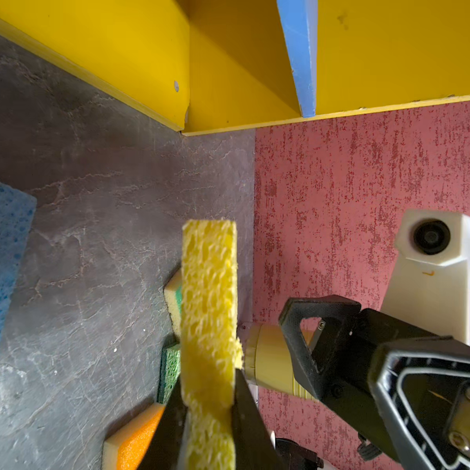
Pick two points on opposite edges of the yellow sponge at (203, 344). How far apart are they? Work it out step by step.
True size ~ 1.7 cm
Opposite edges: (180, 345), (240, 344)
Size in the image = sqrt((240 - 180)**2 + (345 - 344)**2) = 60 px
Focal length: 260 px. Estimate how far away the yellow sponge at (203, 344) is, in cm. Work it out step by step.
Depth = focal length * true size / size in the image = 260 * 1.7 / 60 = 7.4 cm
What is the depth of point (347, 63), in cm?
23.6
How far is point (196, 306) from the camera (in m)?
0.07
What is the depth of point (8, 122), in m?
0.14
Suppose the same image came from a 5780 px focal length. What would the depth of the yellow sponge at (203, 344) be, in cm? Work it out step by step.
Depth = focal length * true size / size in the image = 5780 * 1.7 / 60 = 163.8 cm
